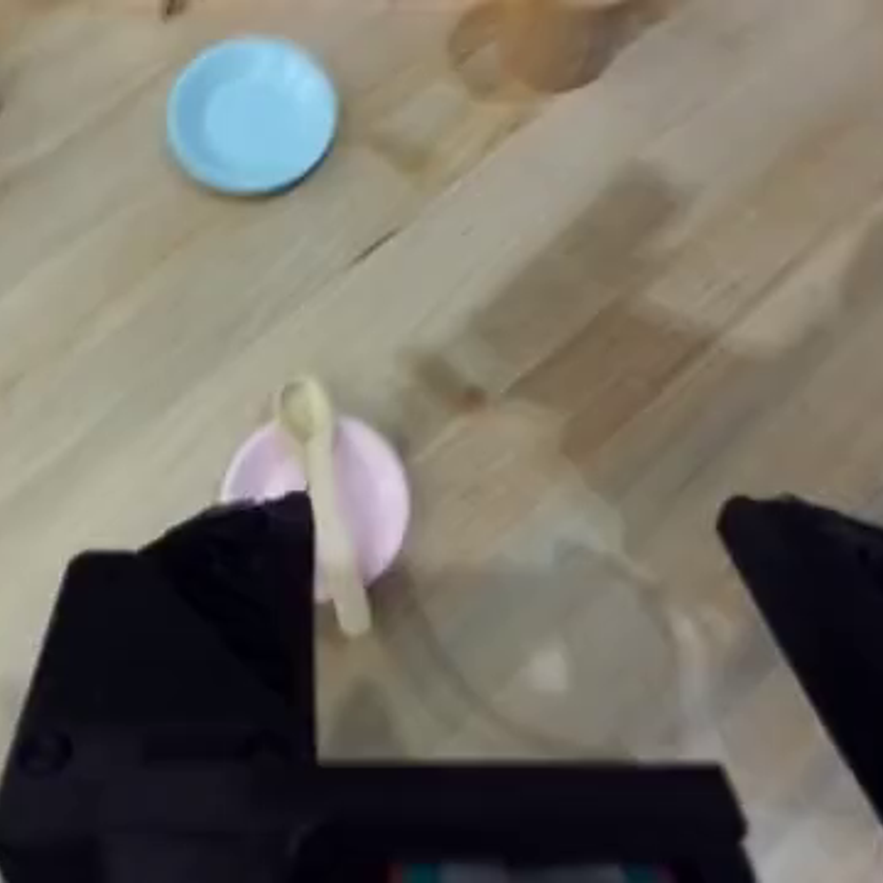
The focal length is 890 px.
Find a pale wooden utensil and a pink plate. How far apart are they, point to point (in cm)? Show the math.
Pale wooden utensil: at (305, 413), depth ≈ 38.0 cm
Pink plate: at (266, 469), depth ≈ 38.4 cm
Difference in the image plane ≈ 2.9 cm
Depth difference = 38.4 - 38.0 = 0.4 cm
Distance = √(difference in the image plane² + depth difference²) = √(2.9² + 0.4²) = 2.9 cm
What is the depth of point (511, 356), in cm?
40.4
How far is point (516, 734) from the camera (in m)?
0.36
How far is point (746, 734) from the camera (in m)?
0.36
